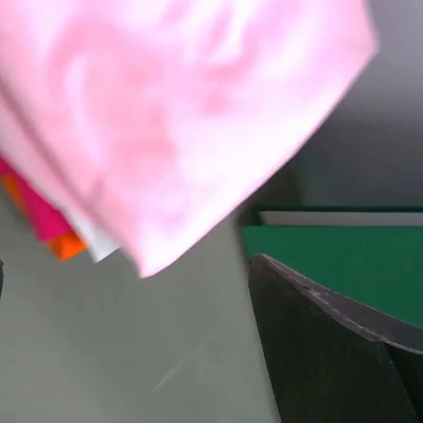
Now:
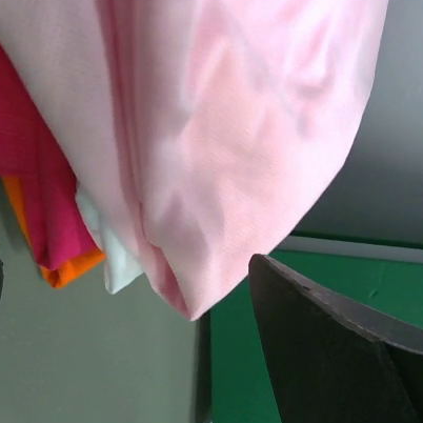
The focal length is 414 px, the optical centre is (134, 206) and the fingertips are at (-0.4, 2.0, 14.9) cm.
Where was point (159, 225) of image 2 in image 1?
[87, 202]
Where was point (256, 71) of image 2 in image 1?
[139, 70]
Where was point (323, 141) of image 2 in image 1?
[248, 113]
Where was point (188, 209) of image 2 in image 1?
[111, 188]
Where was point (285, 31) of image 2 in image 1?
[177, 29]
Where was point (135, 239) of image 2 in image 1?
[85, 215]
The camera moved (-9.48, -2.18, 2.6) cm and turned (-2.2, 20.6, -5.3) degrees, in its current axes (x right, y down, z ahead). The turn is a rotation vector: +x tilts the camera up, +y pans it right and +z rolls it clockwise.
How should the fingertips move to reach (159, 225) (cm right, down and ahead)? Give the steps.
In image 1: (87, 202)
Lens distortion: small
Without the rotation = (87, 202) rotated by (2.2, -20.6, 5.3) degrees = (-76, 172)
Shift in x = -76 - 159 = -235 px
Pixels from centre = -76 - 134 = -210 px
Depth = (focal length · move right - pixels from centre · move ahead) / shift = (414 · (-9.48) - (-210) · 2.6) / (-235) = (-3924.72 - (-546)) / (-235) = -3378.72 / (-235) = 14.4 cm
Right of the camera = (x - centre x) · depth / focal length = (159 - 134) · 14.4 / 414 = 0.9 cm
Down from the camera = (y - centre y) · depth / focal length = (225 - 206) · 14.4 / 414 = 0.7 cm
Offset = (right, down, depth) - fingertips = (0.9, 0.7, 14.4) - (-0.4, 2.0, 14.9) = (1.3, -1.3, -0.5) cm
Would the fingertips close on that exact spot? maybe
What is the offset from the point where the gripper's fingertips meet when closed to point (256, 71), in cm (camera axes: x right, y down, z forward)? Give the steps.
In image 1: (139, 70)
Lens distortion: small
Without the rotation = (139, 70) rotated by (2.2, -20.6, 5.3) degrees = (-2, 37)
Shift in x = -2 - 256 = -258 px
Pixels from centre = -2 - 134 = -136 px
Depth = (focal length · move right - pixels from centre · move ahead) / shift = (414 · (-9.48) - (-136) · 2.6) / (-258) = (-3924.72 - (-353.6)) / (-258) = -3571.12 / (-258) = 13.8 cm
Right of the camera = (x - centre x) · depth / focal length = (256 - 134) · 13.8 / 414 = 4.1 cm
Down from the camera = (y - centre y) · depth / focal length = (71 - 206) · 13.8 / 414 = -4.5 cm
Offset = (right, down, depth) - fingertips = (4.1, -4.5, 13.8) - (-0.4, 2.0, 14.9) = (4.5, -6.5, -1.1) cm
Would the fingertips close on that exact spot? no
